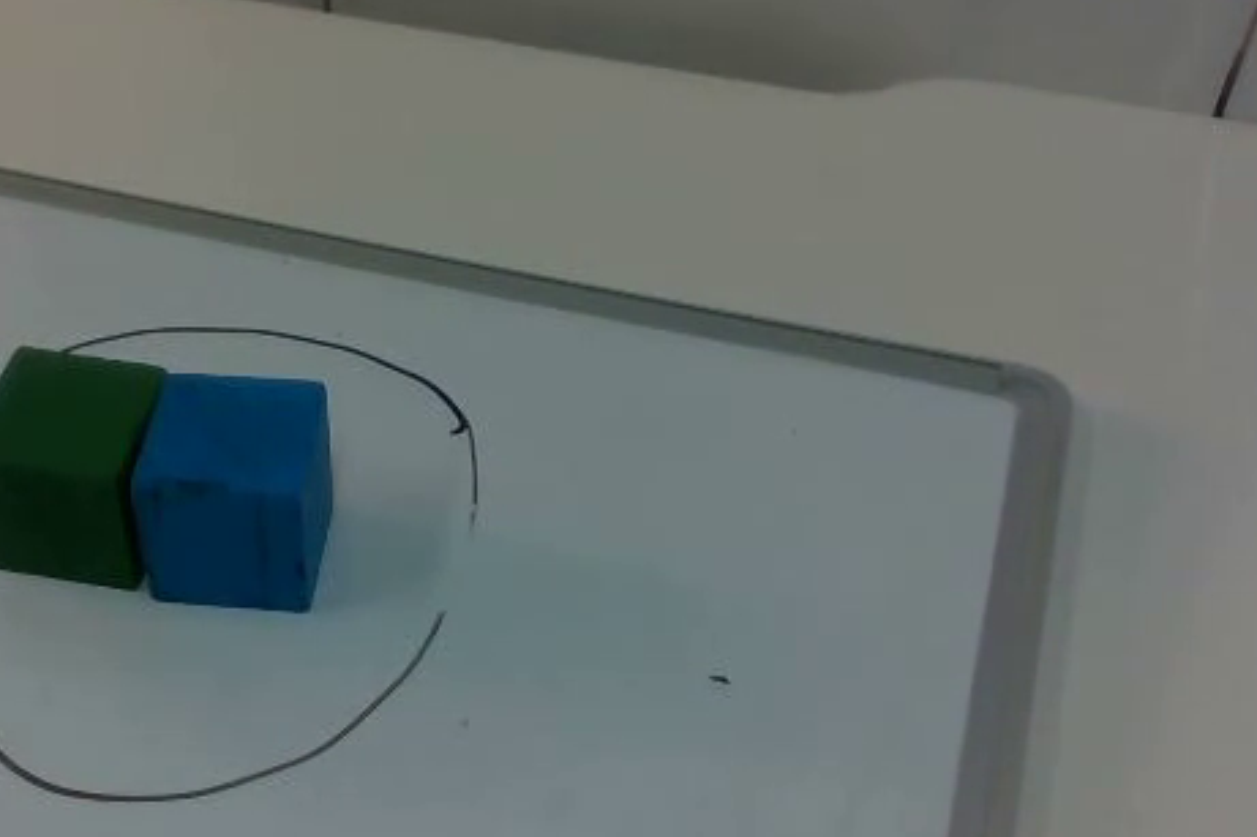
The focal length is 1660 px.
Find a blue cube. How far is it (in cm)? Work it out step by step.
Position in the image: (235, 481)
Opposite edges: (225, 603), (239, 377)
Apparent span = √((239 - 225)² + (603 - 377)²) = 226 px
Real span ≈ 6.7 cm
Depth = focal length × real span / apparent span = 1660 × 6.7 / 226 = 49.2 cm
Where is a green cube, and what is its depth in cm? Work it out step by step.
Position in the image: (53, 443)
Opposite edges: (41, 573), (72, 355)
Apparent span = √((72 - 41)² + (573 - 355)²) = 220 px
Real span ≈ 6.6 cm
Depth = focal length × real span / apparent span = 1660 × 6.6 / 220 = 49.8 cm
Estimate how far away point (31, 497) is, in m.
0.47
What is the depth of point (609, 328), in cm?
58.7
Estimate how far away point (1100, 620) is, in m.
0.50
